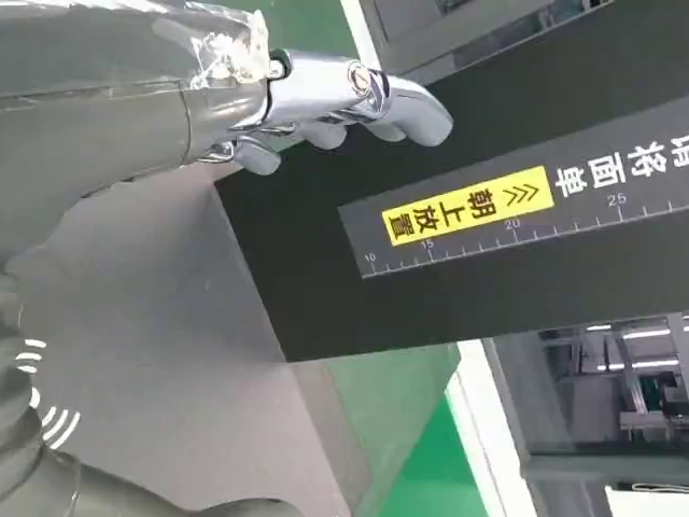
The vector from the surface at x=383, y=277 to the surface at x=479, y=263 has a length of 6.1 cm.
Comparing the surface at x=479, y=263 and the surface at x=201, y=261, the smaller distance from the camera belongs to the surface at x=479, y=263.
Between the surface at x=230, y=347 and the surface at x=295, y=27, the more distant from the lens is the surface at x=295, y=27.
